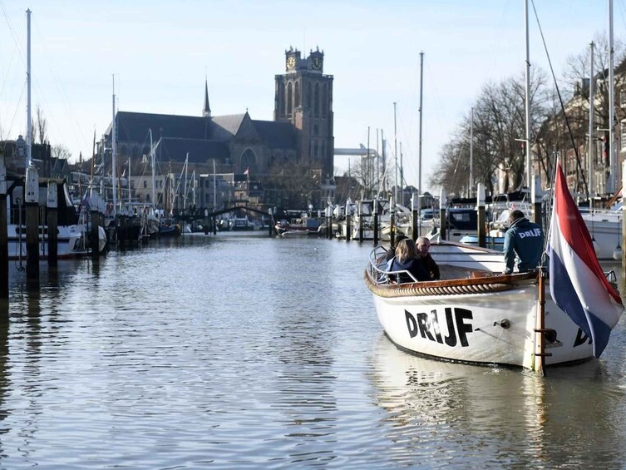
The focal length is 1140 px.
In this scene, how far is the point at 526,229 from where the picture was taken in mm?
16460

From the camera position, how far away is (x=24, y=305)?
1072 inches

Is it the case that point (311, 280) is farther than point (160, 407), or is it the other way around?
point (311, 280)

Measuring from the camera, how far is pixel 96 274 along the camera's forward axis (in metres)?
42.0

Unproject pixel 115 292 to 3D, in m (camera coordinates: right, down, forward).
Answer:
(-5.59, 1.63, 32.39)

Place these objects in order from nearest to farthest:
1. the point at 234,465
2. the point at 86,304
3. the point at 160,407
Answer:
the point at 234,465
the point at 160,407
the point at 86,304

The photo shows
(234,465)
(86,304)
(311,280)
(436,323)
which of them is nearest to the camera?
(234,465)

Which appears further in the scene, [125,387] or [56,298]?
[56,298]

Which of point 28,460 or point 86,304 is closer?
point 28,460

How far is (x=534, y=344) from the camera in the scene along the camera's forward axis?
15086 millimetres

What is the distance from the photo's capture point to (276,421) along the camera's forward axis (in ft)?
41.5

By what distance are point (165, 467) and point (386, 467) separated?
2056mm

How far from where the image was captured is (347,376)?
52.2 ft

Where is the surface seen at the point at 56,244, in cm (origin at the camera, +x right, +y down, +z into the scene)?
(-1076, 38, 4799)

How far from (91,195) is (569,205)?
177 feet

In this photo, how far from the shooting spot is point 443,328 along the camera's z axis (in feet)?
53.4

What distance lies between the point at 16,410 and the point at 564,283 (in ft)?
22.5

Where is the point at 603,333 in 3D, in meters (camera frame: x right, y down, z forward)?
(3.71, 1.26, 14.54)

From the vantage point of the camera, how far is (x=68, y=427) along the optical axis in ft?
40.5

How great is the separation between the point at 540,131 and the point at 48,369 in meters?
66.5

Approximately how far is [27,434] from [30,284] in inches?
888

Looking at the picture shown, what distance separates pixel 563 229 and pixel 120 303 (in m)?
16.2

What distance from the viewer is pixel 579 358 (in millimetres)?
16126
